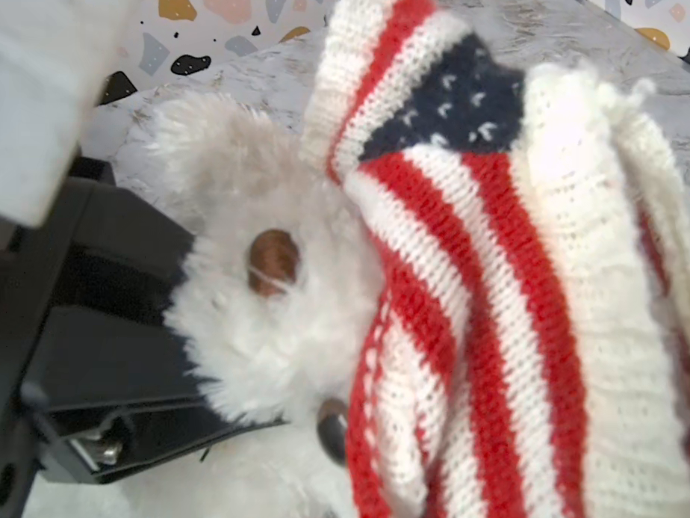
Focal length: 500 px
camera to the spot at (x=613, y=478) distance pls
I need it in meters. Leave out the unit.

0.072

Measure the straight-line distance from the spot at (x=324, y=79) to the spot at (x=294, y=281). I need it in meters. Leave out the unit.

0.053

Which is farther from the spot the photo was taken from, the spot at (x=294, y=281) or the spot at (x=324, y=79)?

spot at (x=324, y=79)

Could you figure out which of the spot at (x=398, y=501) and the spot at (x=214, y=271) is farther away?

spot at (x=214, y=271)

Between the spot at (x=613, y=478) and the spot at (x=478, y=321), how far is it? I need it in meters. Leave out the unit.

0.032

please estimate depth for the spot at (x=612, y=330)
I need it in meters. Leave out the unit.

0.079

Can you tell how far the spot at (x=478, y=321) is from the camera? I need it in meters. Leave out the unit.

0.090

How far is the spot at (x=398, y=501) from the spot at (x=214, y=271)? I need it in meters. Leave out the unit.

0.060

